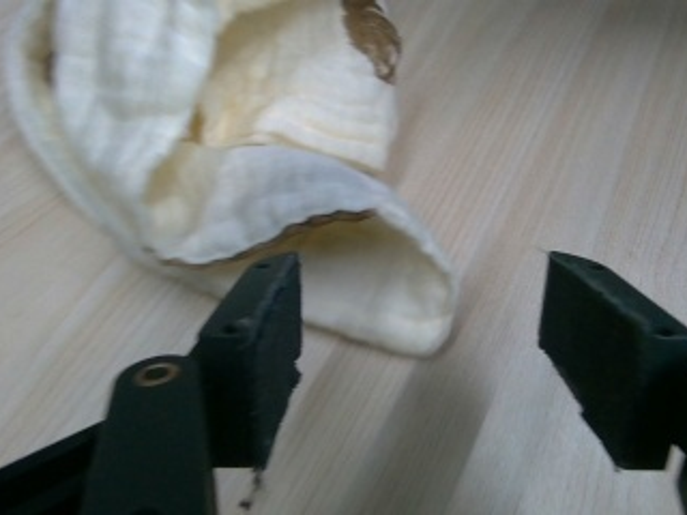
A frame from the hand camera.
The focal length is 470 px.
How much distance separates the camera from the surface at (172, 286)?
about 13.7 centimetres
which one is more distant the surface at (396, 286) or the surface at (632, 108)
the surface at (632, 108)
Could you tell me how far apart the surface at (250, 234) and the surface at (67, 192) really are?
about 7.2 centimetres
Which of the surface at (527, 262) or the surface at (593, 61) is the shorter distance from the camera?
the surface at (527, 262)
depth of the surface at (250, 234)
about 11.9 centimetres
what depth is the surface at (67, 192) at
about 15.2 centimetres
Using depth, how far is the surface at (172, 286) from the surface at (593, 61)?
about 18.1 centimetres
